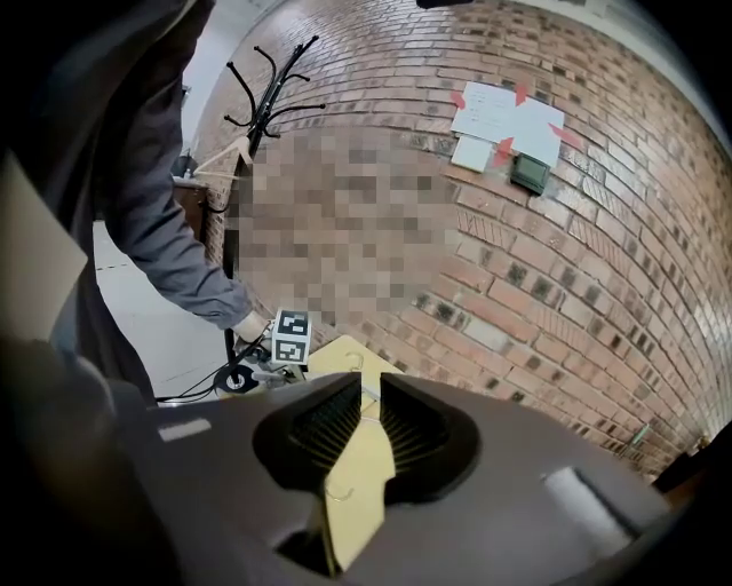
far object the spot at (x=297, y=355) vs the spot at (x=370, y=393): spot at (x=370, y=393)
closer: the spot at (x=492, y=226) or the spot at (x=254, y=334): spot at (x=254, y=334)
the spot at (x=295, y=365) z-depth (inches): 13.1
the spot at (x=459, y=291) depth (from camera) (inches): 17.1
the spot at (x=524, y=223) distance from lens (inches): 12.7
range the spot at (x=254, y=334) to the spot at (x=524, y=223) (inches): 25.6
